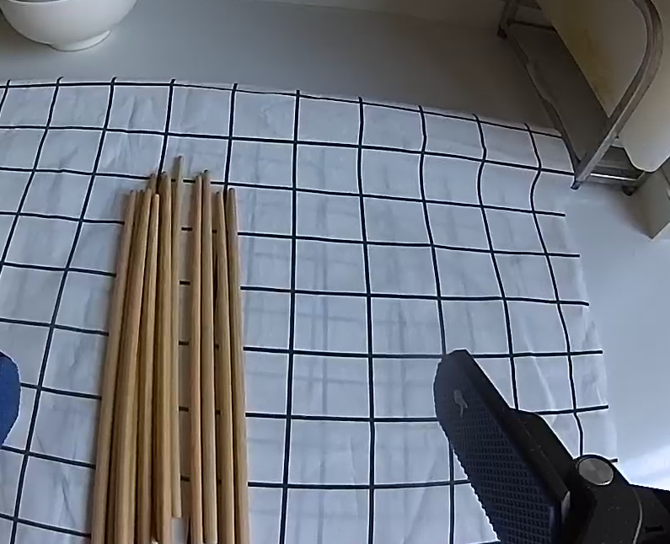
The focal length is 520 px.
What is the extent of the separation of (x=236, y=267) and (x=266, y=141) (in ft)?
0.348

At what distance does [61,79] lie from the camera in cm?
34.4

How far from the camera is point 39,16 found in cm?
32.3

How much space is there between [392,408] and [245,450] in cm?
8.7

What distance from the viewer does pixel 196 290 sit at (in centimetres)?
30.0

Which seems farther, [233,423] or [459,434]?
[233,423]

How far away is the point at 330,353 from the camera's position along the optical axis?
0.303 meters

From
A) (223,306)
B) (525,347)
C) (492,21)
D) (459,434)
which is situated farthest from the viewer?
(492,21)

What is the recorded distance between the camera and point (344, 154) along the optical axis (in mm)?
371

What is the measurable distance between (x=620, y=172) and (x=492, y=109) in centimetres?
13.3

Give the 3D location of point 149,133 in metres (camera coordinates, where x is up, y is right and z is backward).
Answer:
(0.101, -0.133, -0.350)

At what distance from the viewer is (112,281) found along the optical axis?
0.294 m

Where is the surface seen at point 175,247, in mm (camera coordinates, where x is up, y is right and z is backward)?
(15, -99, -311)

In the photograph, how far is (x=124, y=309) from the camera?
28.4 centimetres

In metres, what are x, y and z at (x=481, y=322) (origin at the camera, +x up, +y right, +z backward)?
(-0.034, 0.097, -0.329)

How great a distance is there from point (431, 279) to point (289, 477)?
155 millimetres

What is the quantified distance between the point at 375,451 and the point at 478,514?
0.074 metres

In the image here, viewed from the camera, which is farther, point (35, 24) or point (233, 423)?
point (35, 24)

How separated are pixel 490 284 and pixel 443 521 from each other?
0.158 m

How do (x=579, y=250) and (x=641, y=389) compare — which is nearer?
(x=641, y=389)

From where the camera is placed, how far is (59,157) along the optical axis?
1.077 ft

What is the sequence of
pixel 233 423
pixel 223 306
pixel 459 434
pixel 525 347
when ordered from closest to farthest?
1. pixel 459 434
2. pixel 233 423
3. pixel 223 306
4. pixel 525 347

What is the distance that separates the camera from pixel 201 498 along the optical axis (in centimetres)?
24.5
